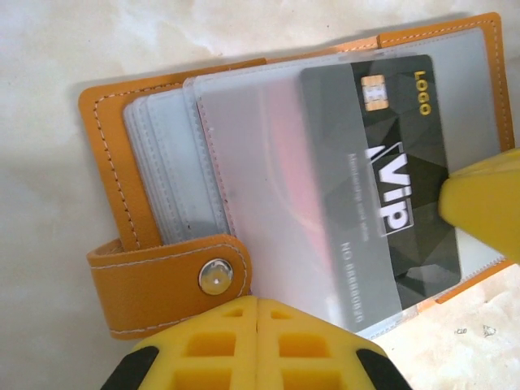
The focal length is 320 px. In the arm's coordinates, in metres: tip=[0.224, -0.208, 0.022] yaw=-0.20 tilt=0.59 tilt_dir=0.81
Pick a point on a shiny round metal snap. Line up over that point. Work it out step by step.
Shiny round metal snap: at (215, 276)
Where the gripper would land: (245, 303)
Error right in the image ~ -0.015 m
Error up in the image ~ 0.013 m
Image right, in the arm's axes = (cos(yaw), sin(yaw)) = (cos(-0.20), sin(-0.20)) = (0.980, -0.199)
Image up, in the arm's axes = (-sin(yaw), cos(yaw)) = (0.199, 0.980)
Move = error right * image right + error up * image up = -0.015 * (0.980, -0.199) + 0.013 * (0.199, 0.980) = (-0.012, 0.016) m
Goal = tip + move = (0.224, -0.208) + (-0.012, 0.016) = (0.212, -0.192) m
Length of the move = sqrt((-0.012)**2 + 0.016**2) = 0.02000 m
Lined up before moving (within 0.02 m)? 0.02000 >= 0.02, so no
